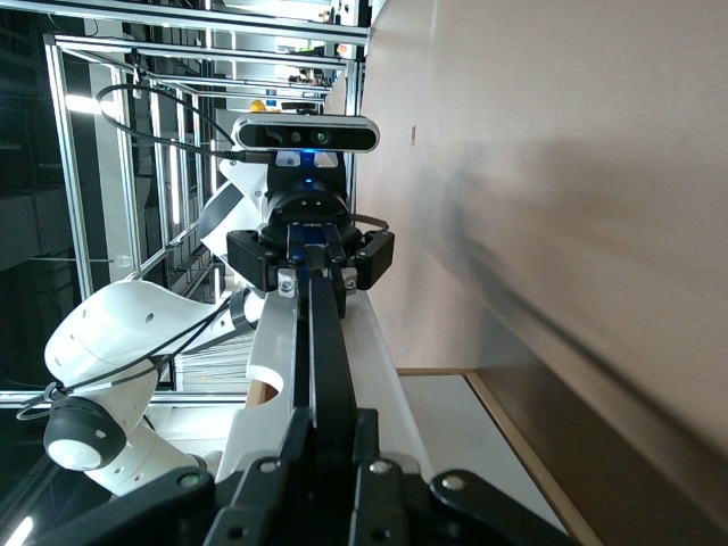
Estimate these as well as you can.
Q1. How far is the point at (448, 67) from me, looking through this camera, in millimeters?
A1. approx. 505 millimeters

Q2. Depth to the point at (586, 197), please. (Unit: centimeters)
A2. approx. 24.9 centimeters

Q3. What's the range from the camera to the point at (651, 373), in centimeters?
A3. approx. 19.8 centimeters

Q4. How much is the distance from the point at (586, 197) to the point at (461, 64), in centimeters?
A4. approx. 28.3 centimeters

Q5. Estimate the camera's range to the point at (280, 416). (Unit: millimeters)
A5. approx. 180 millimeters

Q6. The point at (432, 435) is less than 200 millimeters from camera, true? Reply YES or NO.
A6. NO

